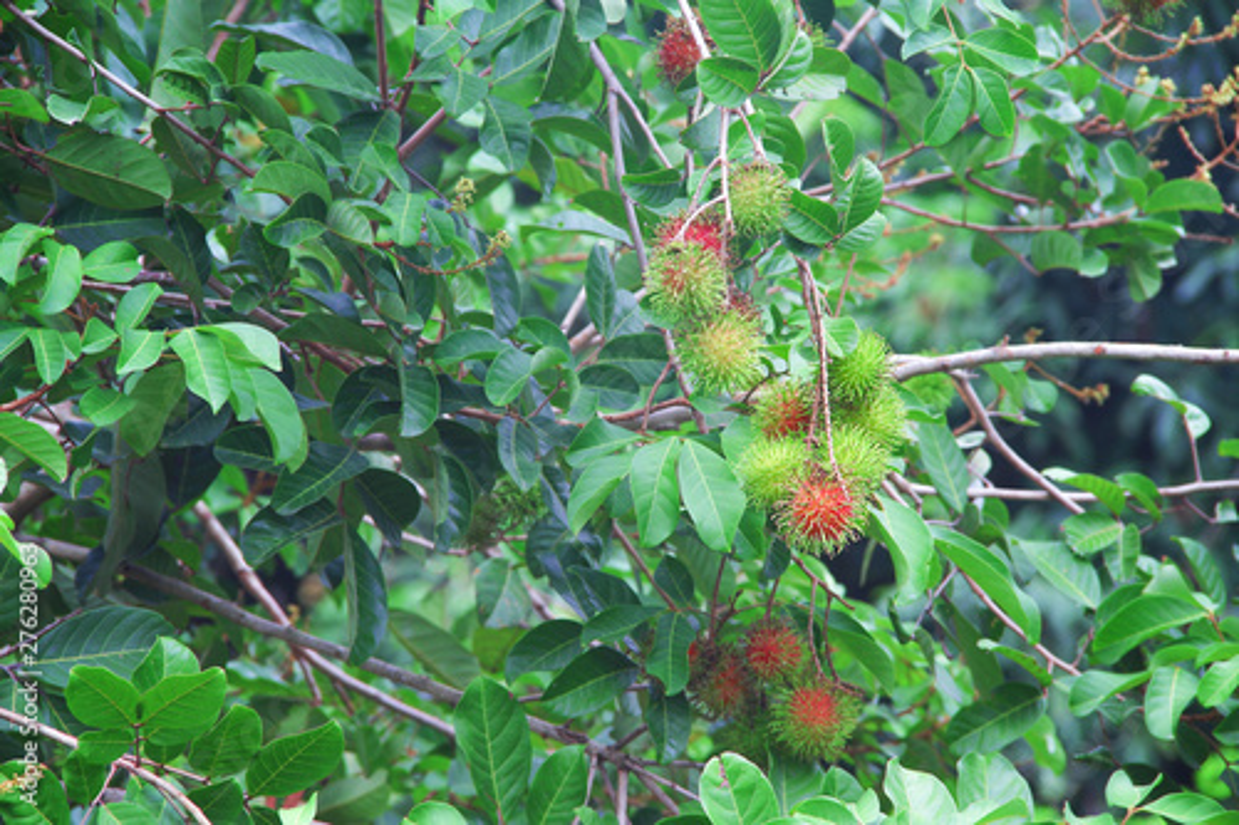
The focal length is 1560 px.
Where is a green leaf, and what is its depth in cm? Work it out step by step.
Position in the image: (363, 598)
Opposite edges: (355, 531), (367, 657)
Apparent size = sqrt((367 - 355)^2 + (657 - 531)^2) = 127 px
Actual size: about 9.1 cm
Distance = focal length * actual size / apparent size = 1560 * 9.1 / 127 = 111.8 cm
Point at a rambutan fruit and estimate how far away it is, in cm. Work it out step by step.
Position in the image: (814, 719)
Opposite edges: (776, 737), (858, 699)
Apparent size = sqrt((858 - 776)^2 + (737 - 699)^2) = 90 px
Actual size: about 5.9 cm
Distance = focal length * actual size / apparent size = 1560 * 5.9 / 90 = 102.3 cm
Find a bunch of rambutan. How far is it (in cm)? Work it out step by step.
Position in the image: (818, 457)
Opposite edges: (784, 538), (878, 335)
Apparent size = sqrt((878 - 784)^2 + (538 - 335)^2) = 224 px
Actual size: about 12.9 cm
Distance = focal length * actual size / apparent size = 1560 * 12.9 / 224 = 89.8 cm
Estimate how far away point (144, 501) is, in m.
1.165
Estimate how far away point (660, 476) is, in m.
0.945
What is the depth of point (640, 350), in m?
1.097
